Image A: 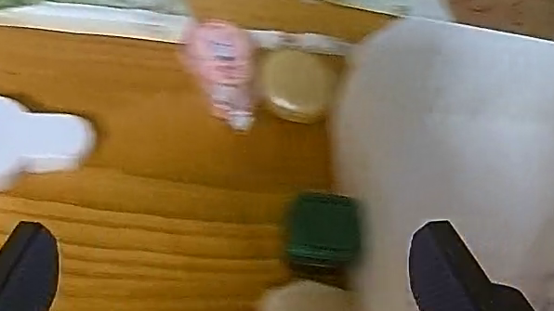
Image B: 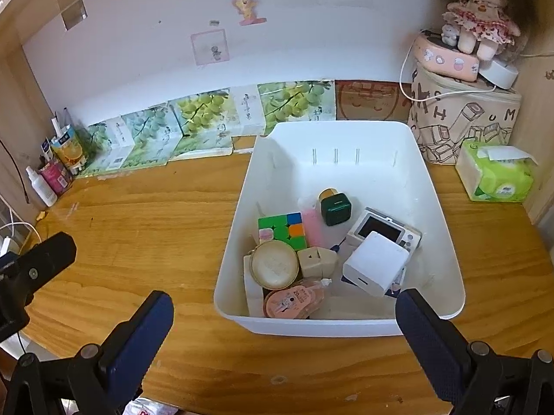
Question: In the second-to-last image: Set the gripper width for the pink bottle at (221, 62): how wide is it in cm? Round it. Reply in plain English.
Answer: Close to 4 cm.

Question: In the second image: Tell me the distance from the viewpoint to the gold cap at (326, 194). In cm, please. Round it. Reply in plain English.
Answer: Roughly 38 cm.

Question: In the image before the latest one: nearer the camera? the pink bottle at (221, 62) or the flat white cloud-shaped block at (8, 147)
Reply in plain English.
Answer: The flat white cloud-shaped block is nearer.

